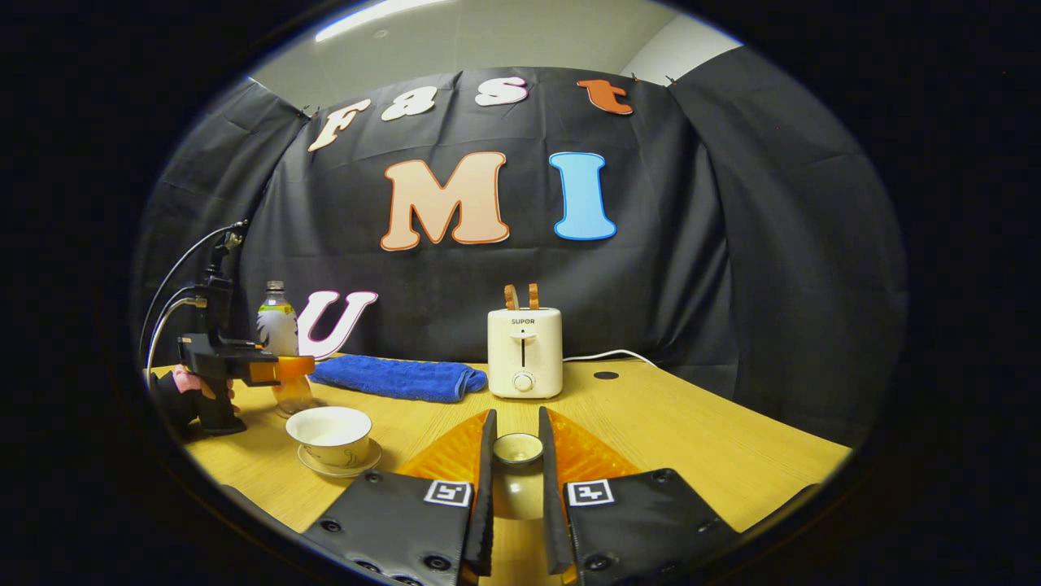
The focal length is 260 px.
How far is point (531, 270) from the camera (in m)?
0.73
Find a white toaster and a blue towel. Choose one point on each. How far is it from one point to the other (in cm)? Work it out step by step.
White toaster: at (525, 351), depth: about 43.0 cm
Blue towel: at (420, 381), depth: about 45.6 cm
Offset across the image: about 21.9 cm
Depth offset = 45.6 - 43.0 = 2.6 cm
Distance = sqrt(offset across the image^2 + depth offset^2) = sqrt(21.9^2 + 2.6^2) = 22.1 cm
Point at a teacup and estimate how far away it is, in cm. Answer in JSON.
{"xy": [330, 430], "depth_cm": 19.6}
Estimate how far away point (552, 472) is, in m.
0.08
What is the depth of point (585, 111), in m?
0.68
